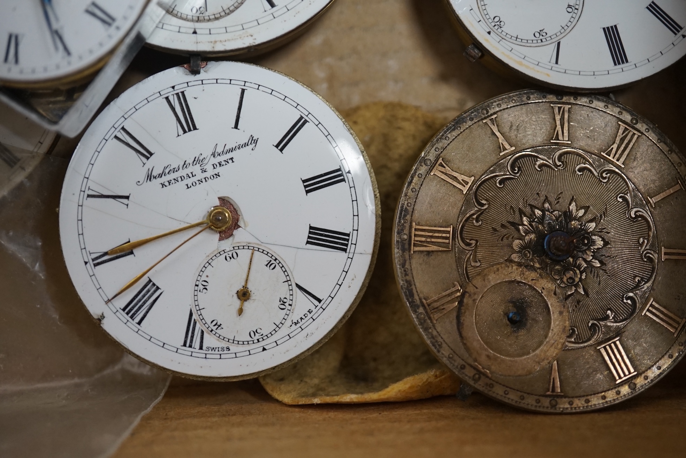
What's the spatial distance between the white enamel watch dial at pixel (249, 207) and the subsidiary seconds dial at pixel (243, 294) (millimeters)? Number only. 11
Can you tell how far the gold seconds hand at pixel (244, 290) is from the camera (millimeters)? Number only. 90
dist the gold seconds hand at pixel (244, 290) to the spot at (652, 210) (millimeters)? Number only. 56
The white enamel watch dial at pixel (249, 207) — depth (millimeters)? Number only. 91
